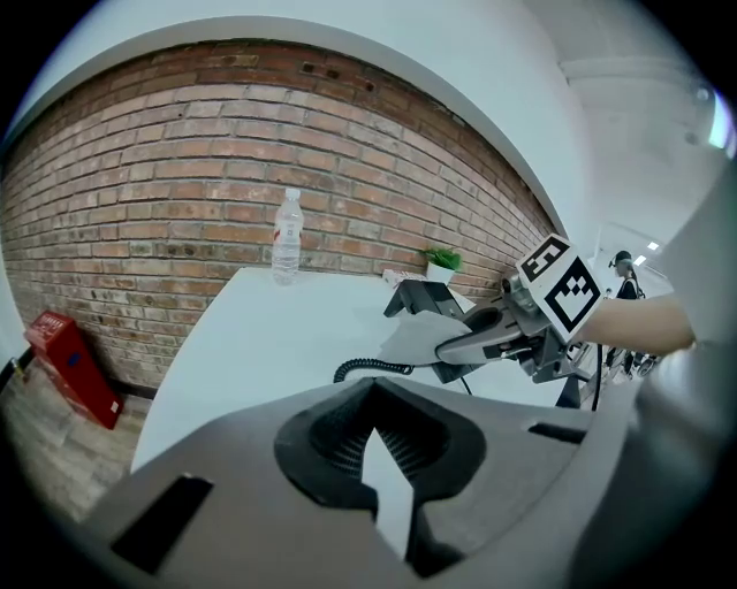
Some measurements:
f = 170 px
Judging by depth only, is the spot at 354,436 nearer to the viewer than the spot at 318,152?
yes
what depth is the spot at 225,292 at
12.2 inches
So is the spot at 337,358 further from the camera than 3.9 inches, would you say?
yes
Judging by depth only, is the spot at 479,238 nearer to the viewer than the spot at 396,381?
no
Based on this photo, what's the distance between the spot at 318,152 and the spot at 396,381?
22.4 inches
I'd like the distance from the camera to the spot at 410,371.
9.4 inches
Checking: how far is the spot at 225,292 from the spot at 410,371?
15.5 inches
